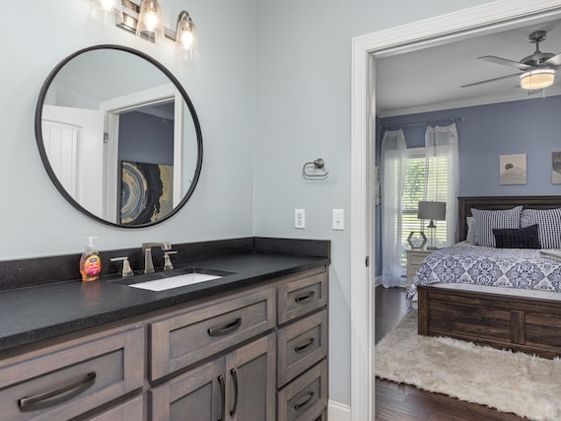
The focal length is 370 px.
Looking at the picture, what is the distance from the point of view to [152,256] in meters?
1.78

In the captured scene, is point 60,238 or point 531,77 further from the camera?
point 531,77

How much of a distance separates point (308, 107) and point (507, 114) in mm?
4160

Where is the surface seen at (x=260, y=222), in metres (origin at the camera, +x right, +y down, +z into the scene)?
(-0.13, 0.08, 2.42)

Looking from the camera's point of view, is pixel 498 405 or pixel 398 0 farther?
pixel 498 405

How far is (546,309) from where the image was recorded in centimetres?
297

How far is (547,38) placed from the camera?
11.3 feet

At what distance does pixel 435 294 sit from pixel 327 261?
195 cm

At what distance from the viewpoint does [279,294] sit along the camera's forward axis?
1647 millimetres

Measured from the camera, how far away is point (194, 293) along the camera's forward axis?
1.23 m

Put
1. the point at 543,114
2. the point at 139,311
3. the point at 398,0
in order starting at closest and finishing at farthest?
1. the point at 139,311
2. the point at 398,0
3. the point at 543,114

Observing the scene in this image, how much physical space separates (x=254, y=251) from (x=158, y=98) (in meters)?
1.09

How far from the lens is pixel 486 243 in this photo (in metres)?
4.76

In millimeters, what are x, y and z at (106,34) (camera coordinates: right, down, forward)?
(-762, -776, 1641)

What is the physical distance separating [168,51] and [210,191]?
30.2 inches

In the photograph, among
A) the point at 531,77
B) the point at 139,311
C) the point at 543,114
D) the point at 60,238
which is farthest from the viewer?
the point at 543,114

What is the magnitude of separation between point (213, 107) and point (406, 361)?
2398 millimetres

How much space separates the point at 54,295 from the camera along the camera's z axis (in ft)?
3.99

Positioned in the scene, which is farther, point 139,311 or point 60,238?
point 60,238

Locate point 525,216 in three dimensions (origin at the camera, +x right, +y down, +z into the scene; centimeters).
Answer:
(319, 8, 471)

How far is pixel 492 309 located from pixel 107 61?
3420 millimetres

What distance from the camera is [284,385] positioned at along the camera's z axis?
65.8 inches

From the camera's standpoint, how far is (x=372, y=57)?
206 centimetres
